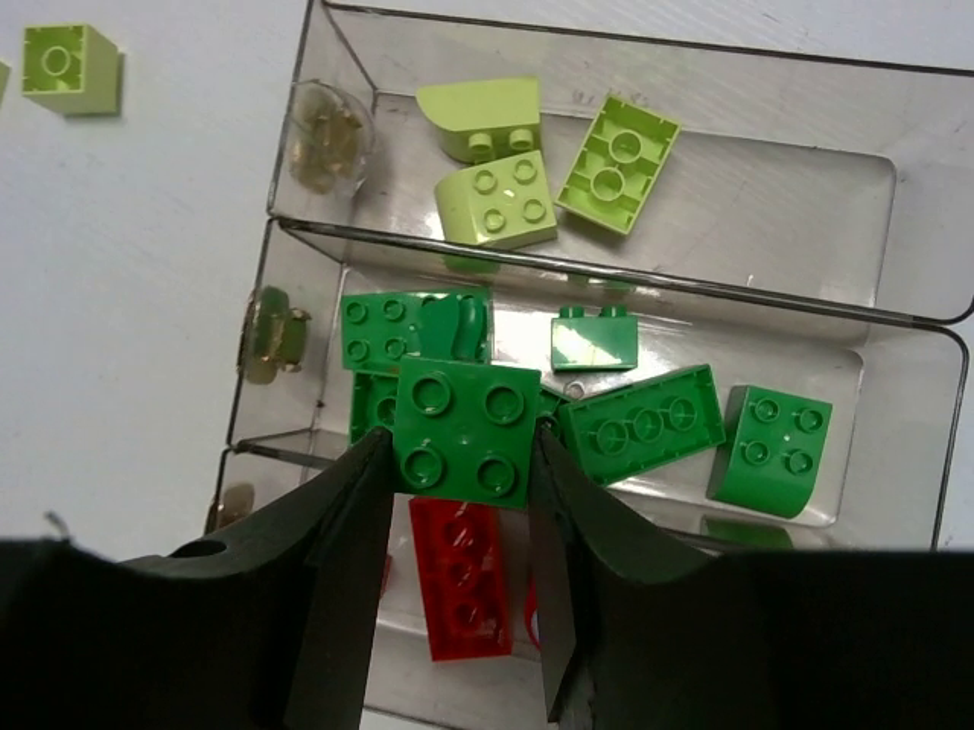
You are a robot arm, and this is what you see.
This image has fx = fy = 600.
Will a move to the left bring the gripper farther from the containers near (913, 327)?
=> Yes.
To get the dark green two-by-two lego near (464, 434) over to the containers near (913, 327), would it have to go right or left in the image?
=> Right.
